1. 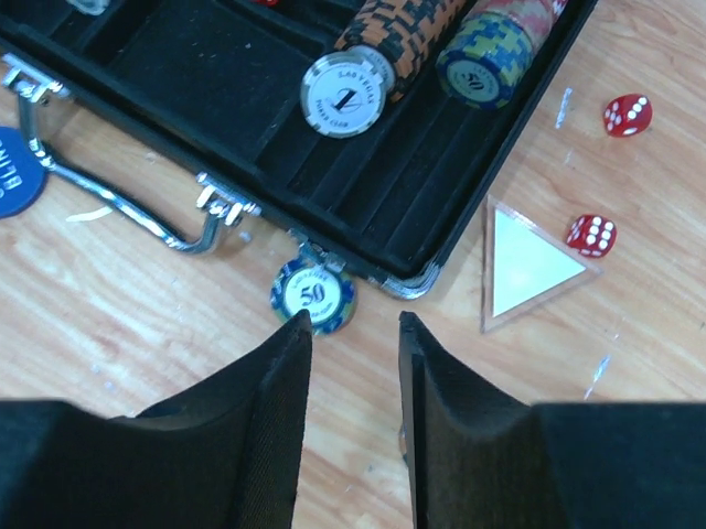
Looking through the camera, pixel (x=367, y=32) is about 8 in away.
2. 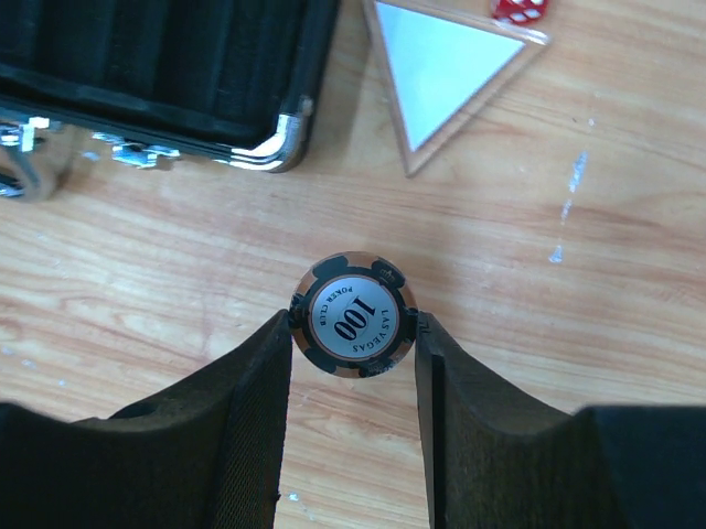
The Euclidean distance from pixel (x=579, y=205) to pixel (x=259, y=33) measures 5 in.
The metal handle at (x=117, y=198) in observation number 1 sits 9 in from the camera.
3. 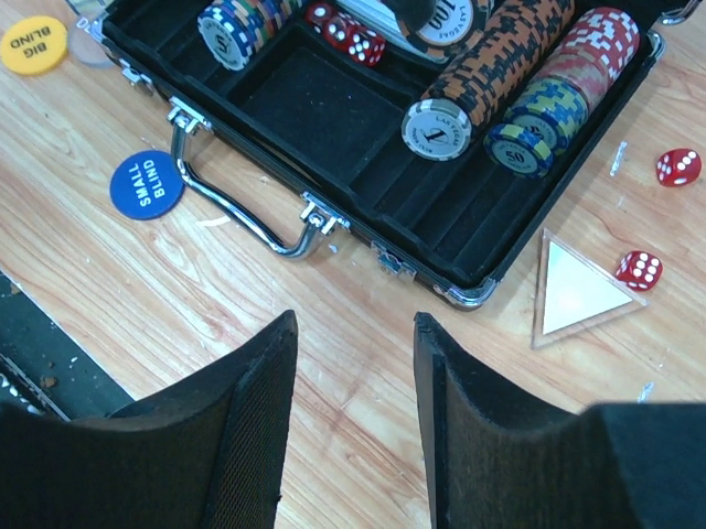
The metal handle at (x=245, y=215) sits 11 in from the camera.
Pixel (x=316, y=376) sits 10 in from the camera.
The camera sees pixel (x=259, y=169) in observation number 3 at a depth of 12 in.
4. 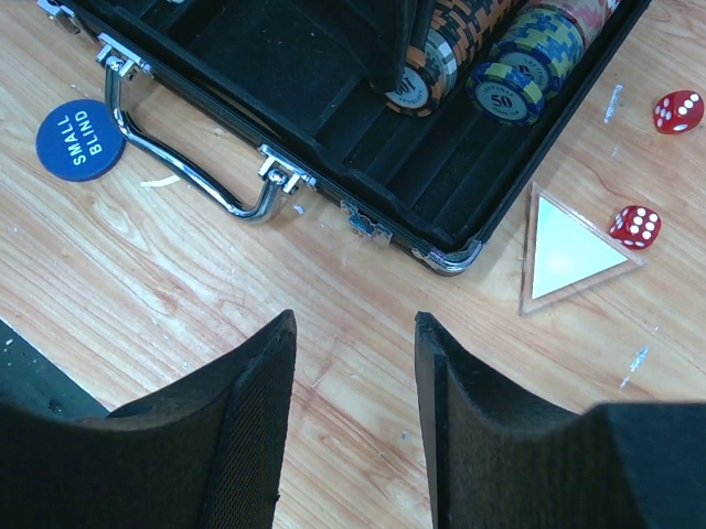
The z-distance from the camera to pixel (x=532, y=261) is 9 in.
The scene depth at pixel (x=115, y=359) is 10 in.
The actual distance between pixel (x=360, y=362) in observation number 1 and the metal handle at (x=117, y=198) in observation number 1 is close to 6 in.
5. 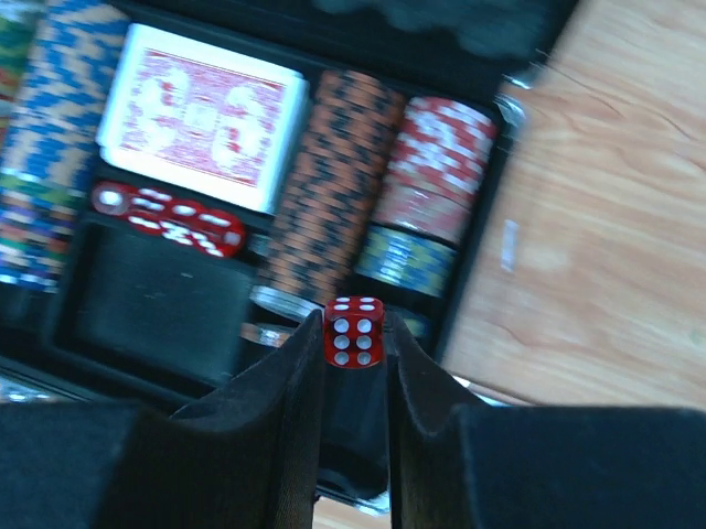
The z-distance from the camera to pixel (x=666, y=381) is 9 in.
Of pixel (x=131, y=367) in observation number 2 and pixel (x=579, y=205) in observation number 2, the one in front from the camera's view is pixel (x=579, y=205) in observation number 2.
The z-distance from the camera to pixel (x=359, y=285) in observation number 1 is 9 in.
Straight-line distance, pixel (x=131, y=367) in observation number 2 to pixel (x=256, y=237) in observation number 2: 3 in.
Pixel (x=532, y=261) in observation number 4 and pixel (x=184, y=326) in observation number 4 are 7 in apart.
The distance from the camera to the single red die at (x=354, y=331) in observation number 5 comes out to 6 in.
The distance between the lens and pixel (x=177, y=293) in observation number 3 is 11 in.
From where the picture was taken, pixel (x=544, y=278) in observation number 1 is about 9 in away.
